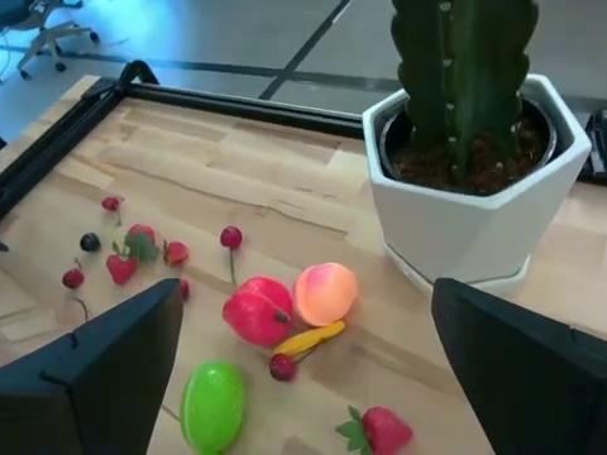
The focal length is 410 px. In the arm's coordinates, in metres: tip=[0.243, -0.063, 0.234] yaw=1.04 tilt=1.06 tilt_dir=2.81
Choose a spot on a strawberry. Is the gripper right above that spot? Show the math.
Strawberry: pixel (378, 434)
Going straight down, the gripper lands at: (407, 452)
Gap right in the picture ≈ -0.016 m
Gap up in the picture ≈ 0.008 m
Picture right, in the arm's axes = (cos(yaw), sin(yaw)) = (cos(1.04), sin(1.04)) = (0.506, 0.862)
Picture up, in the arm's axes = (-sin(yaw), cos(yaw)) = (-0.862, 0.506)
Move = gap right × picture right + gap up × picture up = -0.016 × (0.506, 0.862) + 0.008 × (-0.862, 0.506) = (-0.015, -0.010) m
New position = tip + move = (0.243, -0.063) + (-0.015, -0.010) = (0.228, -0.073) m
Distance to move = √((-0.015)² + (-0.010)²) = 0.018 m
Lined up (within 0.02 m)? 0.018 < 0.02, so yes
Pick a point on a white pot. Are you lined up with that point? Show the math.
White pot: pixel (463, 238)
Going straight down, the gripper lands at: (407, 452)
Gap right in the picture ≈ 0.064 m
Gap up in the picture ≈ 0.106 m
Picture right, in the arm's axes = (cos(yaw), sin(yaw)) = (cos(1.04), sin(1.04)) = (0.506, 0.862)
Picture up, in the arm's axes = (-sin(yaw), cos(yaw)) = (-0.862, 0.506)
Move = gap right × picture right + gap up × picture up = 0.064 × (0.506, 0.862) + 0.106 × (-0.862, 0.506) = (-0.059, 0.109) m
New position = tip + move = (0.243, -0.063) + (-0.059, 0.109) = (0.184, 0.046) m
Distance to move = √((-0.059)² + 0.109²) = 0.124 m
Lined up (within 0.02 m)? 0.124 ≥ 0.02, so no
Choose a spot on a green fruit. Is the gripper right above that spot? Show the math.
Green fruit: pixel (213, 403)
Going straight down, the gripper lands at: (407, 452)
Gap right in the picture ≈ -0.137 m
Gap up in the picture ≈ 0.033 m
Picture right, in the arm's axes = (cos(yaw), sin(yaw)) = (cos(1.04), sin(1.04)) = (0.506, 0.862)
Picture up, in the arm's axes = (-sin(yaw), cos(yaw)) = (-0.862, 0.506)
Move = gap right × picture right + gap up × picture up = -0.137 × (0.506, 0.862) + 0.033 × (-0.862, 0.506) = (-0.098, -0.101) m
New position = tip + move = (0.243, -0.063) + (-0.098, -0.101) = (0.145, -0.164) m
Distance to move = √((-0.098)² + (-0.101)²) = 0.141 m
Lined up (within 0.02 m)? 0.141 ≥ 0.02, so no
